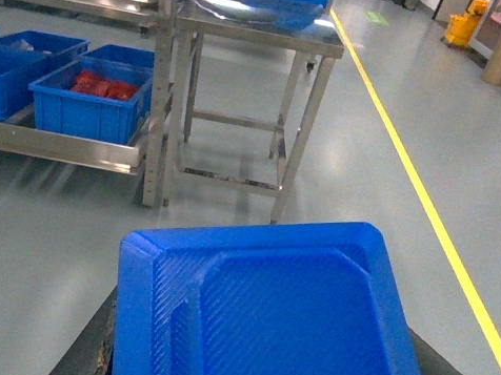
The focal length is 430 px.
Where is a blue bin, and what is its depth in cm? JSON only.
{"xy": [259, 333], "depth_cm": 6.5}
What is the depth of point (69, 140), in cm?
146.3
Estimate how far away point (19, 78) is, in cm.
158.1
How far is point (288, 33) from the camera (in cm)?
139.1
